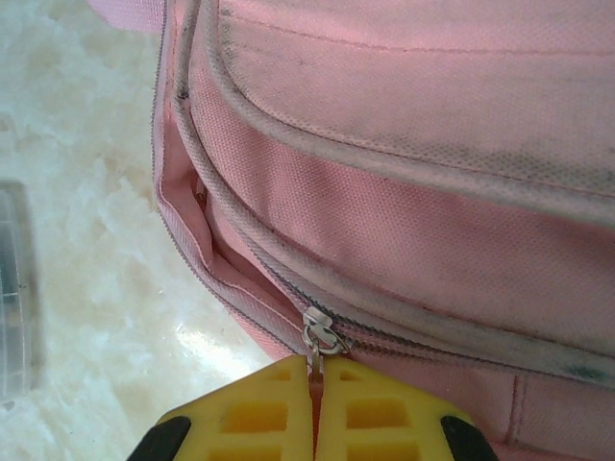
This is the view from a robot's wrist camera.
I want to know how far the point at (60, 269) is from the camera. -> approximately 0.229 meters
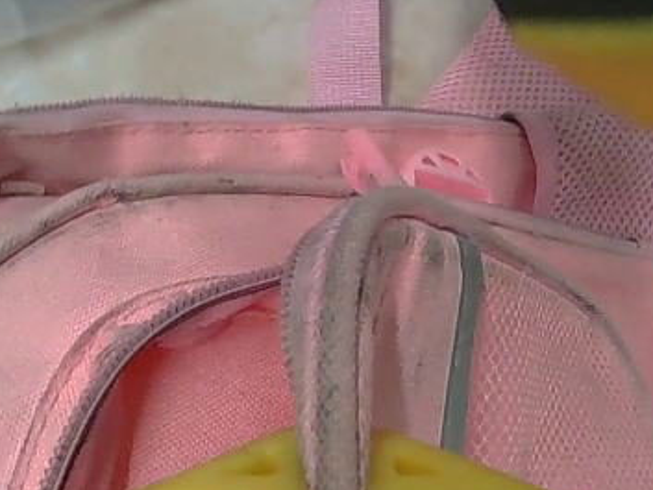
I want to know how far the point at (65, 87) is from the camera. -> approximately 0.229 meters
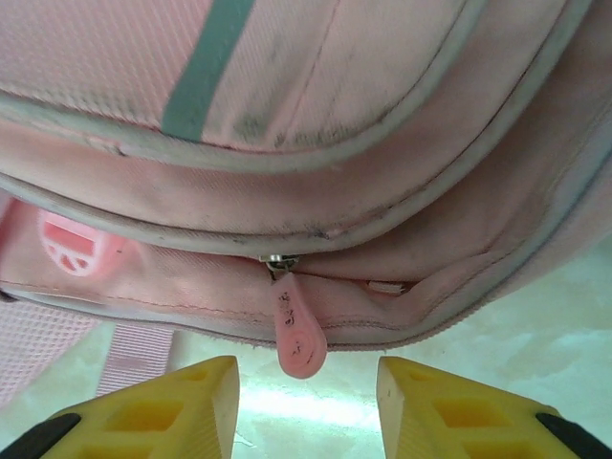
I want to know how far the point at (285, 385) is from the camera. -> approximately 0.167 meters
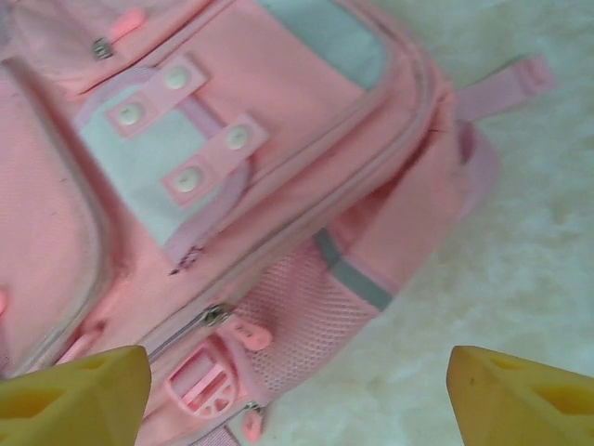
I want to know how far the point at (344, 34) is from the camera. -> approximately 0.205 meters
